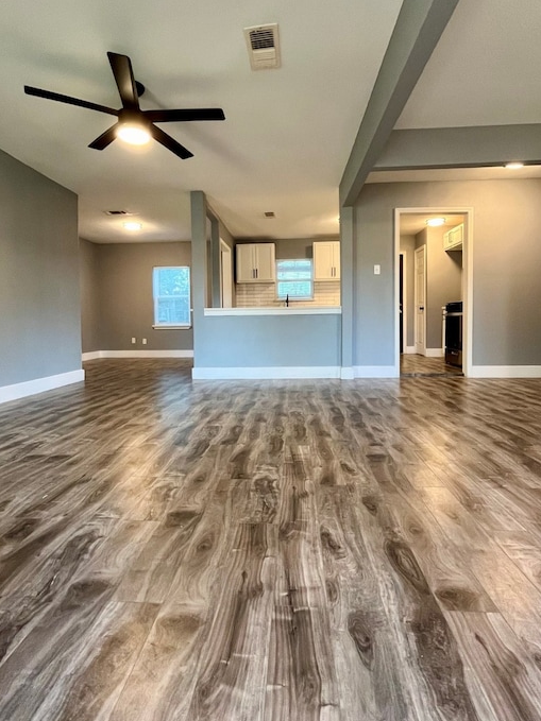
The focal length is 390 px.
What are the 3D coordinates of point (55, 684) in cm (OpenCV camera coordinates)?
(-45, 68, 87)

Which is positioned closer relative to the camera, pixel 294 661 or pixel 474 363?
pixel 294 661

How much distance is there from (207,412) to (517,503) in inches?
92.5

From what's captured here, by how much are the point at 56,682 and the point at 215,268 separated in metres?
5.45

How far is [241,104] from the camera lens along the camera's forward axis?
9.70 feet

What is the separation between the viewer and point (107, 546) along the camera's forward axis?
1385 mm

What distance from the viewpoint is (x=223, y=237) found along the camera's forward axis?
6.73 meters

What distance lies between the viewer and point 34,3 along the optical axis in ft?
6.38

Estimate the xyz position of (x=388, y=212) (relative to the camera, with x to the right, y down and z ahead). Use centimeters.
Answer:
(156, -198, 499)

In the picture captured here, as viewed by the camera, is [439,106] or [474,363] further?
[474,363]

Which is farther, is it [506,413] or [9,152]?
[9,152]

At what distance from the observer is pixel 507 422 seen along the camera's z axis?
2.96m

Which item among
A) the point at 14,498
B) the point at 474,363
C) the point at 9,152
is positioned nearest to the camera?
the point at 14,498

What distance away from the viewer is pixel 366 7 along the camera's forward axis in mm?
1979

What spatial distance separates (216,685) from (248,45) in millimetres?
3007

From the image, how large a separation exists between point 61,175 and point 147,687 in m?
5.15

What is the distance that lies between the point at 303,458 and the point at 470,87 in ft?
9.86

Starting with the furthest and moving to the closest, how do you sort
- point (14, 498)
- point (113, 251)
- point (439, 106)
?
point (113, 251)
point (439, 106)
point (14, 498)

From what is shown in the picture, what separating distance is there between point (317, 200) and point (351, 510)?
497 centimetres

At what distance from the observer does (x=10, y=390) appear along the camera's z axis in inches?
160

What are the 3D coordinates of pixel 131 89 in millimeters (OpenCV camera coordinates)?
(-919, -1793, 2421)

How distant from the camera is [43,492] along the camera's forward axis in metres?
1.83

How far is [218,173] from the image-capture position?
14.5ft
